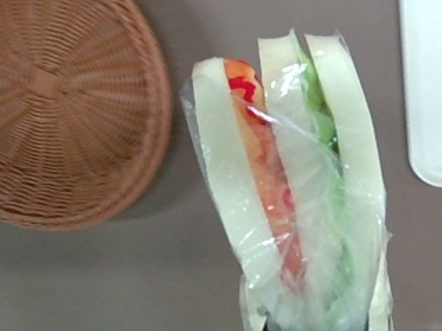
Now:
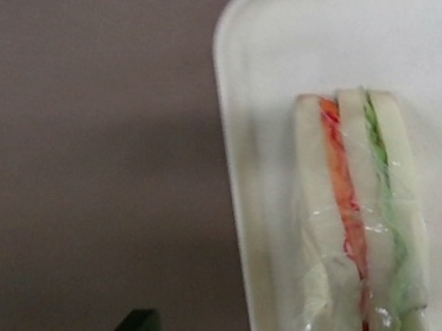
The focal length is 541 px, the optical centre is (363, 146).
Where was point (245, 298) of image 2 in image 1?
[401, 88]
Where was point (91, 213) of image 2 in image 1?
hidden
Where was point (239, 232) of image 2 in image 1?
[402, 49]
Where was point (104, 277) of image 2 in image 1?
hidden
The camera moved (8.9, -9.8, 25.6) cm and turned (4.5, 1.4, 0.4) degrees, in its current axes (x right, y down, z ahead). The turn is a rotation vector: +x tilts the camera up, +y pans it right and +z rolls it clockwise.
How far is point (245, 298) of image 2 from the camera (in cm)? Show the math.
Match in image 1: (401, 88)
Lens distortion: small
Without the rotation = (401, 88) rotated by (-4.5, -1.4, -0.4) degrees = (387, 131)
Shift in y = 131 − 298 = -167 px
Pixels from centre = 131 − 146 = -15 px
Depth = (focal length × move down − pixels from centre × move ahead) ÷ shift = (541 × (-9.8) − (-15) × 25.6) ÷ (-167) = (-5301.8 − (-384)) ÷ (-167) = -4917.8 ÷ (-167) = 29.4 cm
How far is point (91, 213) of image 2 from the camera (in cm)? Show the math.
Match in image 1: hidden, so can't triangulate
Depth by eye ≈ 28.7 cm
